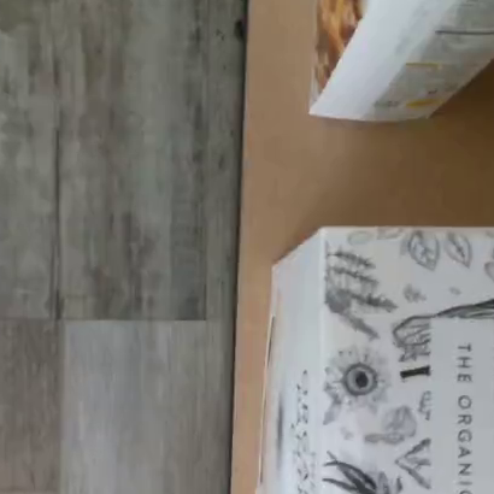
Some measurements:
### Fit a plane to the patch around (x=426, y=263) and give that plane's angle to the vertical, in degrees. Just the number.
84

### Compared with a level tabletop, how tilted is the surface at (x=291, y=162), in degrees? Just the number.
0

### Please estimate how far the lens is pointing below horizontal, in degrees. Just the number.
85

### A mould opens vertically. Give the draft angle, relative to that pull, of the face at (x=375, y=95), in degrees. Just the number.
1

